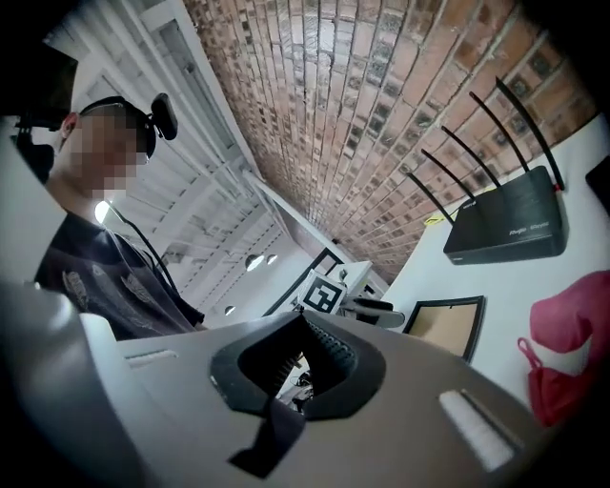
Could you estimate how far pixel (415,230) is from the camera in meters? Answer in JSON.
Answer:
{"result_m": 0.65}
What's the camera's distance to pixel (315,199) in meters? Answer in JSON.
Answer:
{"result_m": 1.35}
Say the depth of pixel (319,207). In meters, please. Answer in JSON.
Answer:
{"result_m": 1.41}
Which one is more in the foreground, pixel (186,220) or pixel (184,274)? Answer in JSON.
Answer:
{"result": "pixel (186,220)"}
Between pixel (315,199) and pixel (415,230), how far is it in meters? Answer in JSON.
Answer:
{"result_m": 0.91}
